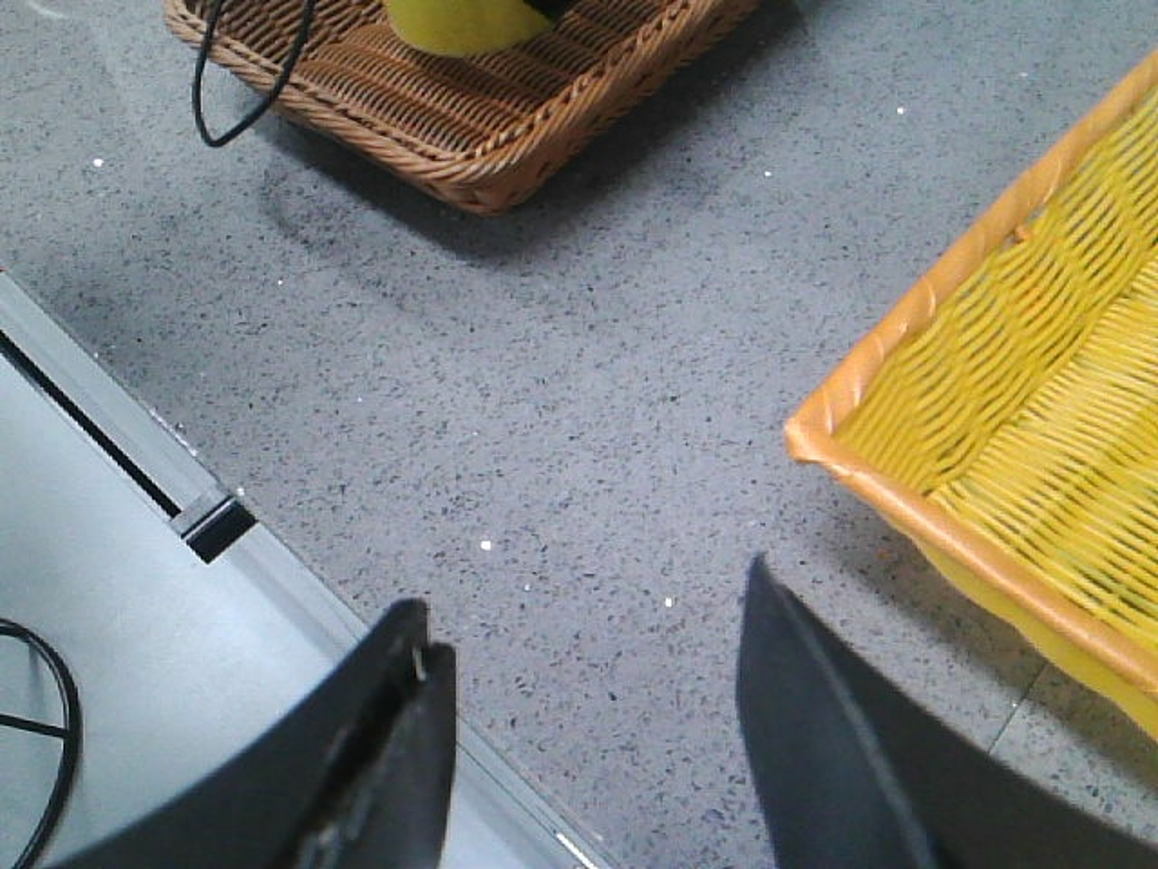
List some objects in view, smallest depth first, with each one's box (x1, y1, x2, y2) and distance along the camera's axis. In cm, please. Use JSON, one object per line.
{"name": "yellow wicker basket", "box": [785, 53, 1158, 739], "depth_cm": 33.4}
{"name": "brown wicker basket", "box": [165, 0, 756, 214], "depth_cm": 46.6}

